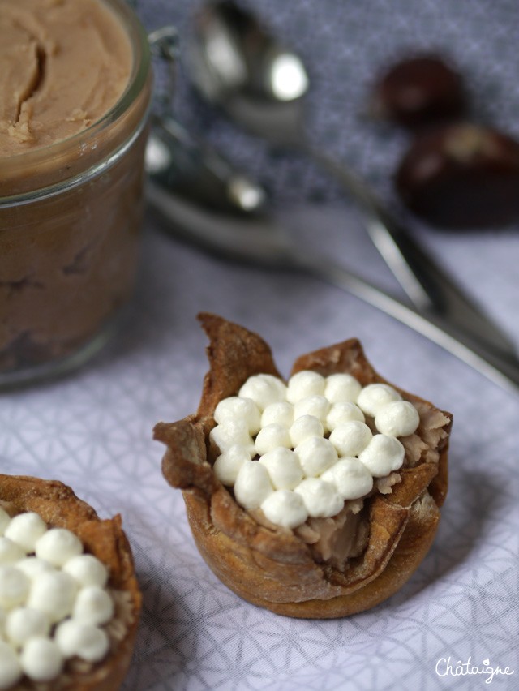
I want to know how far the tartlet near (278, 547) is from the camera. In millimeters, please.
approx. 293 mm
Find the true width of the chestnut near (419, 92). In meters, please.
approx. 0.031 m
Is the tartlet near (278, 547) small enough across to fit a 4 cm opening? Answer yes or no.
no
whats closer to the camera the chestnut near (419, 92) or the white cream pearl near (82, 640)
the white cream pearl
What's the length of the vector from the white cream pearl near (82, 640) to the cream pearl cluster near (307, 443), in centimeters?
approx. 6.9 cm
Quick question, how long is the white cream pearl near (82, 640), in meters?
approx. 0.011 m
